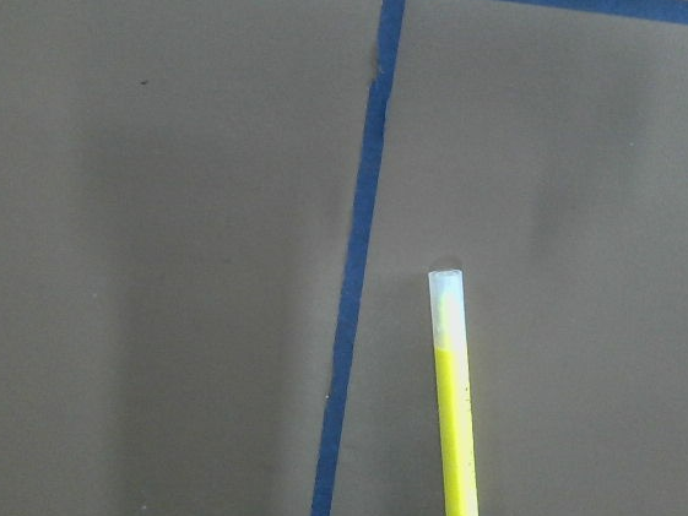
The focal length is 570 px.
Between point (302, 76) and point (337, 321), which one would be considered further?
point (337, 321)

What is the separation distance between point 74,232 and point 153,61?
0.092 m

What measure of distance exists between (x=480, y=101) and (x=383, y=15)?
5.8 cm

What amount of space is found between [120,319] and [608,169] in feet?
0.806

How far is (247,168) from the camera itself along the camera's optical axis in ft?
0.882

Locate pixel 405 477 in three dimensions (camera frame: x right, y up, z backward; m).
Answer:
(0.031, -0.112, -0.292)

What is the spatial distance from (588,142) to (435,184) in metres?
0.071

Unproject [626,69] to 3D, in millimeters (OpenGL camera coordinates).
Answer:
(125, 84, -246)

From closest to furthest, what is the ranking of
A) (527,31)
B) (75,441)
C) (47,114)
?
(527,31)
(47,114)
(75,441)

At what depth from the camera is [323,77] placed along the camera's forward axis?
0.846 feet

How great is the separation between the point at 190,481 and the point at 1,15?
0.246 meters

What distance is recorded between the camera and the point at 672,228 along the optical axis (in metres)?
0.257

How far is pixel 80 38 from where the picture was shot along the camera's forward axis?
264mm

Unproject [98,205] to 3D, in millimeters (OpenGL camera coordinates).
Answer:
(-119, 26, -279)

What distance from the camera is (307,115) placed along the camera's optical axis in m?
0.262

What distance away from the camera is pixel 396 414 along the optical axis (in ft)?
0.938

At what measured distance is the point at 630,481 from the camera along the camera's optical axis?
28.2 centimetres

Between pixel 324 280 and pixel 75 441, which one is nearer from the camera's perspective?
pixel 324 280

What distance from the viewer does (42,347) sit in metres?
0.295

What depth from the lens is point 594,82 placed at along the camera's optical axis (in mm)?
248

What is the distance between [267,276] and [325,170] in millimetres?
59

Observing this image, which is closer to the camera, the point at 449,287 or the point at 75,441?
the point at 449,287

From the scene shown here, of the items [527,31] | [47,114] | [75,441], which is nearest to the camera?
[527,31]
